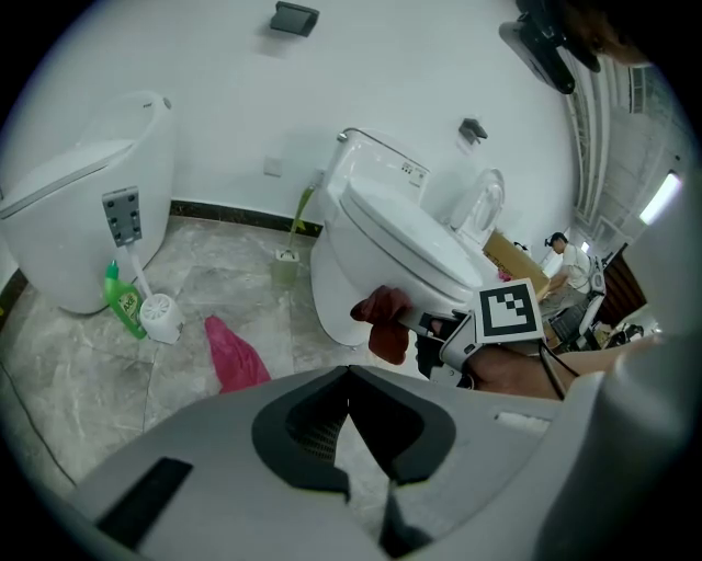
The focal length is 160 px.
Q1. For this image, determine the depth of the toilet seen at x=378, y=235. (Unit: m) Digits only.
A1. 0.260

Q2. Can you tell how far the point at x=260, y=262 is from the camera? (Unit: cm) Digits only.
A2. 68.0

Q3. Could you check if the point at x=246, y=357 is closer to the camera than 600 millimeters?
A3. Yes

